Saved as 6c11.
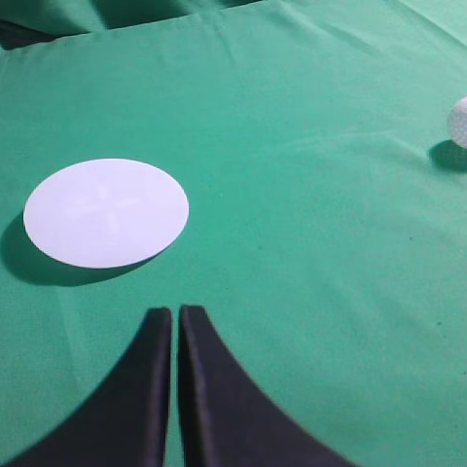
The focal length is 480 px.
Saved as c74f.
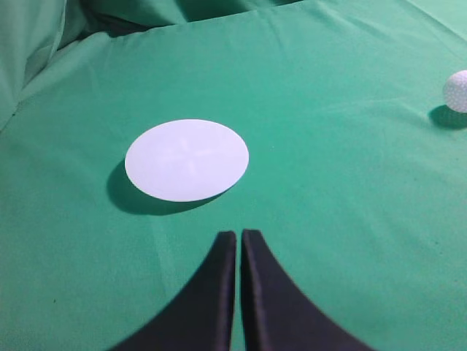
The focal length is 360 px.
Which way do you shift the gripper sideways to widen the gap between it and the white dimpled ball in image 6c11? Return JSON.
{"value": "left"}

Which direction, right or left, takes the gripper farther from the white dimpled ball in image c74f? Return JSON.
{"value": "left"}

